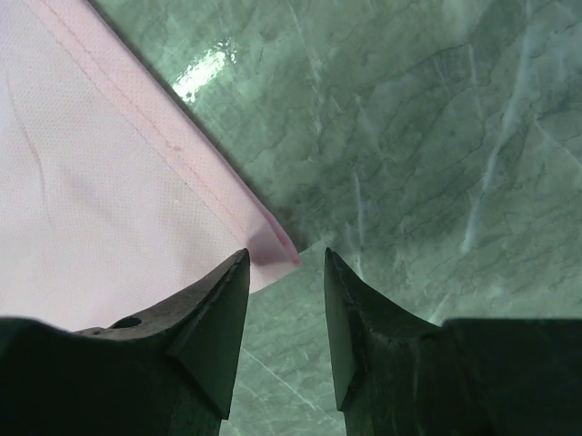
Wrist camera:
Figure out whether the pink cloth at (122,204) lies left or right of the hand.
In the photo, the pink cloth at (122,204) is found to the left of the gripper.
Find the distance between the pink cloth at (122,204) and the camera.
The camera's distance to the pink cloth at (122,204) comes out to 0.156 meters.
